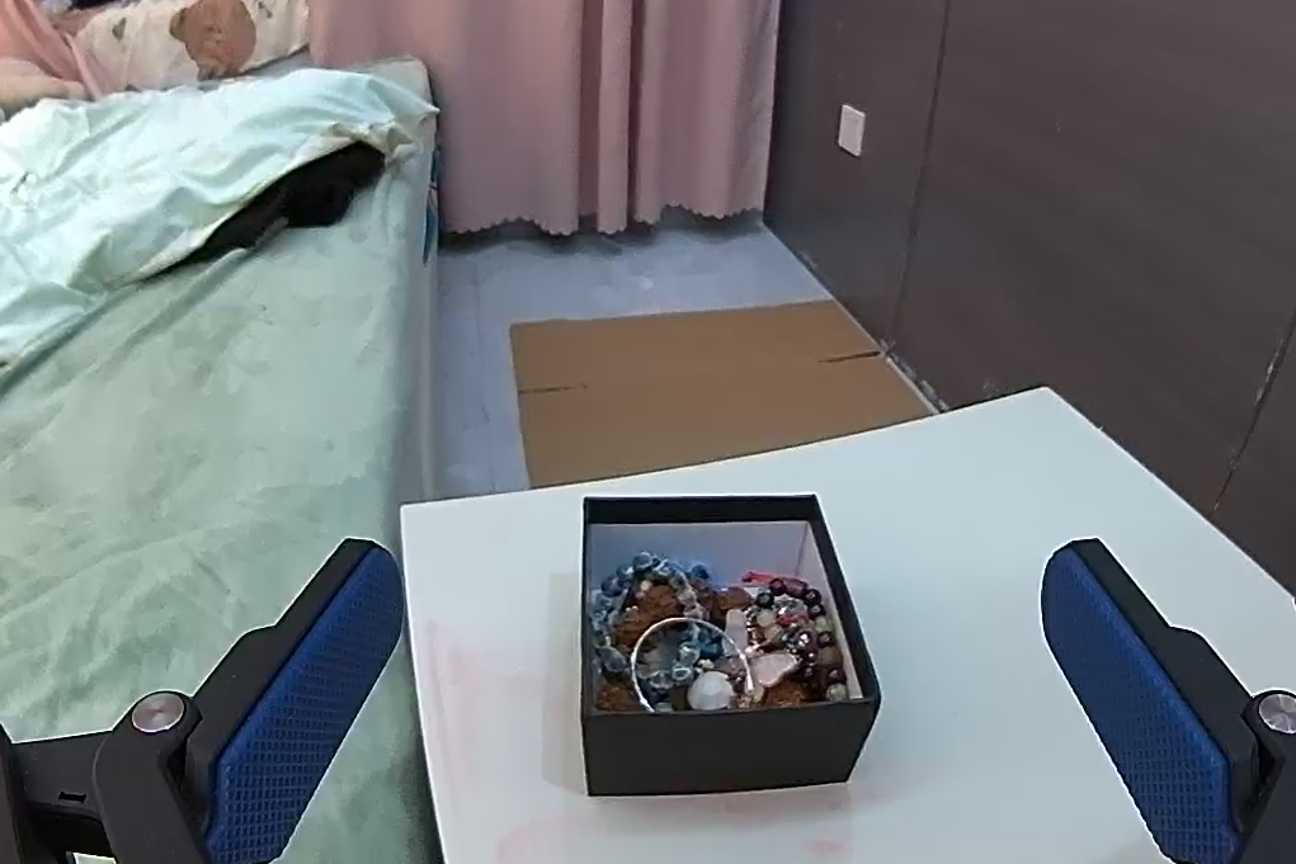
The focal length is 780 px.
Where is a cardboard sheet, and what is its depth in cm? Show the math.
Position in the image: (616, 396)
Opposite edges: (519, 406), (888, 364)
Size in pixels = √((888 − 519)² + (406 − 364)²) = 371 px
True size ≈ 66.2 cm
Depth = focal length × true size / size in pixels = 780 × 66.2 / 371 = 139.2 cm
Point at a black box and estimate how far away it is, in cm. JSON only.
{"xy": [806, 745], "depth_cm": 24.9}
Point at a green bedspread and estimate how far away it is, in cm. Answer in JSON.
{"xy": [93, 464], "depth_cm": 36.9}
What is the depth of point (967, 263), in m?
1.187
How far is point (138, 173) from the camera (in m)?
0.690
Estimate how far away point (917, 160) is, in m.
1.302
